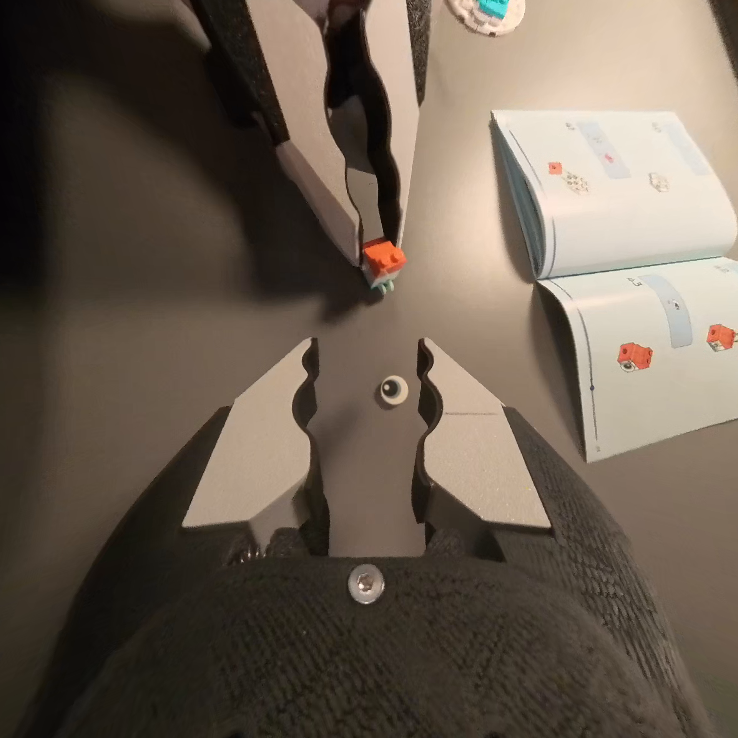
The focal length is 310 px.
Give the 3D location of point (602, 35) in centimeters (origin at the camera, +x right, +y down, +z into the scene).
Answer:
(19.1, -27.3, 25.3)

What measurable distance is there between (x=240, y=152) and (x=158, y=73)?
62 millimetres

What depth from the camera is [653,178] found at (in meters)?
0.22

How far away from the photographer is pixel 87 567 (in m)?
0.14

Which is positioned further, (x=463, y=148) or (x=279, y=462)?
(x=463, y=148)

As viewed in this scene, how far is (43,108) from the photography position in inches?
6.33

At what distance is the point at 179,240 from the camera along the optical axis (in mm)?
165

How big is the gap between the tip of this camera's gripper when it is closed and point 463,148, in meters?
0.16

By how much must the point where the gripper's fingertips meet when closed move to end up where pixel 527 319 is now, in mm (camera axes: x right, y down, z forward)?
(104, -18, 48)

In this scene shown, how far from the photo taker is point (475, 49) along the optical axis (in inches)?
8.84

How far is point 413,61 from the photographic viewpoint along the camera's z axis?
0.446ft

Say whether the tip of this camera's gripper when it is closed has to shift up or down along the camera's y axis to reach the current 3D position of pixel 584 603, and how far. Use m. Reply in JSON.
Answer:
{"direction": "down", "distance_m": 0.052}

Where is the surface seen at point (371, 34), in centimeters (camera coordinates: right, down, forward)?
(0.1, -13.4, 12.4)

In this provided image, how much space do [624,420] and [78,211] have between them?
33.3 centimetres

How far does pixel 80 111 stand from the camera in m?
0.16

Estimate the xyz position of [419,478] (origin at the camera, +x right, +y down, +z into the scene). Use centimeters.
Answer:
(1.2, 2.6, 7.3)

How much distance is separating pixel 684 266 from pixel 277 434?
1.007 ft

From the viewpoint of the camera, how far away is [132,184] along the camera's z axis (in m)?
0.16

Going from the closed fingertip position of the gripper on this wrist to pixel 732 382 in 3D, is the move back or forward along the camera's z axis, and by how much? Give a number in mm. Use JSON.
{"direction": "forward", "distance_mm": 60}

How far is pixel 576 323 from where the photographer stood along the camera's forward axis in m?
0.19

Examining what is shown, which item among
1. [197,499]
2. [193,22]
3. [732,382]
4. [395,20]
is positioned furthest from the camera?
[732,382]

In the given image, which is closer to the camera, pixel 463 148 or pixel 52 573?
pixel 52 573

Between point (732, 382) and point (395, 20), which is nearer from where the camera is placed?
point (395, 20)

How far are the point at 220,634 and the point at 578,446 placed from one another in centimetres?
21.5

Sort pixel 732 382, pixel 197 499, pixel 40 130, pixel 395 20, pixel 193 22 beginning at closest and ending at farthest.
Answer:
1. pixel 197 499
2. pixel 395 20
3. pixel 40 130
4. pixel 193 22
5. pixel 732 382

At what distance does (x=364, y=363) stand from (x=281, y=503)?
0.376 feet

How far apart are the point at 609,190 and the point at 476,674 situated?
27.8 cm
